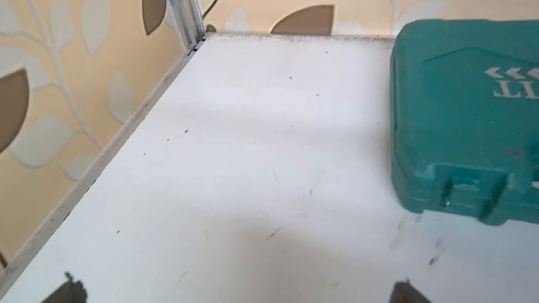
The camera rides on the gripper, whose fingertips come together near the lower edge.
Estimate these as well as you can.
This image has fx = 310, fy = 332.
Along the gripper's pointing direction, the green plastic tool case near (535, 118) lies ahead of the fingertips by 0.12 metres.
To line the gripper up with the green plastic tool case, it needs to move 0.20 metres right.
